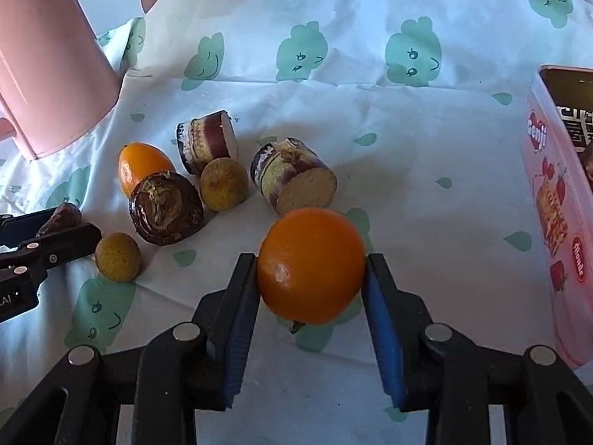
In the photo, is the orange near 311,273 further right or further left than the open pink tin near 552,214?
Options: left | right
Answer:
left
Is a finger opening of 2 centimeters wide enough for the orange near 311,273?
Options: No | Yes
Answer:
No
